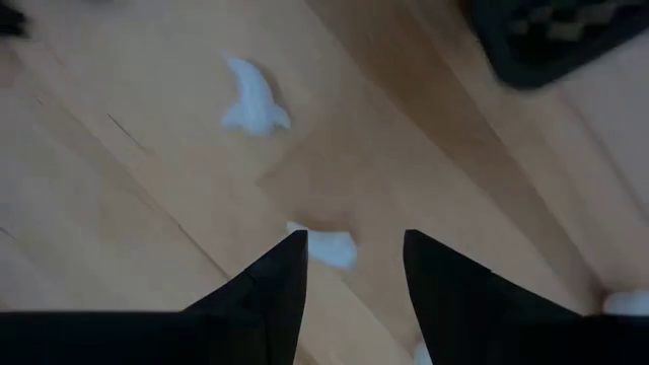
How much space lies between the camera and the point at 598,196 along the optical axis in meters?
0.126

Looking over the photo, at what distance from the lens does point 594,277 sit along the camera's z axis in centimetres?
13.6

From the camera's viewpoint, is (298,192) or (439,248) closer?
(439,248)

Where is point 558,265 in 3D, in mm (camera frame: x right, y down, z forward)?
(96, 34, 137)

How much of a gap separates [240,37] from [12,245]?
174 millimetres

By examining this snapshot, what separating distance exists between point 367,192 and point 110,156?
0.121m

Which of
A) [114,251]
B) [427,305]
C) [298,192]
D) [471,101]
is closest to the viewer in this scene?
[427,305]

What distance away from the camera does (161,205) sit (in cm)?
15.7

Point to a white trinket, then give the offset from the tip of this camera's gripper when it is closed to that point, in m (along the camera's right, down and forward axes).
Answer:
(327, 246), offset (-0.011, 0.010, 0.040)

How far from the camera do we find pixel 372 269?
0.150 meters

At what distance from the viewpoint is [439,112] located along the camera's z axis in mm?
126

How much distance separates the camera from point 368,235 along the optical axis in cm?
14.6

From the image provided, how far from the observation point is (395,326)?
158 mm

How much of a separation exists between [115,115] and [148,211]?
4.7 centimetres

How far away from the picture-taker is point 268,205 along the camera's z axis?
14.8 cm

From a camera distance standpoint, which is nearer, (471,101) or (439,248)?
(439,248)

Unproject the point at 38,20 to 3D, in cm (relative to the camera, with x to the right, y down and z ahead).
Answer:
(-12.3, -6.8, 13.8)

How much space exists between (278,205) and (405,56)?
8.0 cm
